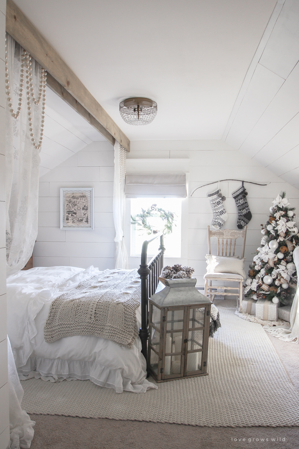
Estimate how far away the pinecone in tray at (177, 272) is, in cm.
290.6
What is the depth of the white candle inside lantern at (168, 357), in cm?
224.0
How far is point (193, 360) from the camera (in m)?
2.324
